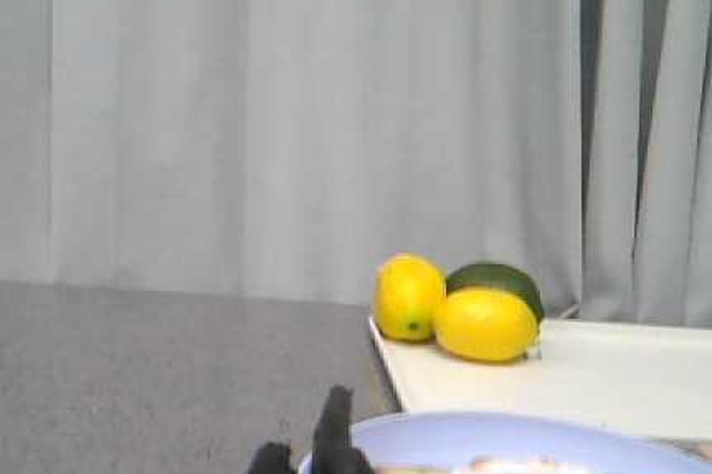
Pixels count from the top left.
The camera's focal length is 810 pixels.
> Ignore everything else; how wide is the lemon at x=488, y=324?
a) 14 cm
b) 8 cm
b
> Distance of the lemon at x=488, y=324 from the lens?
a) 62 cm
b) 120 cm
a
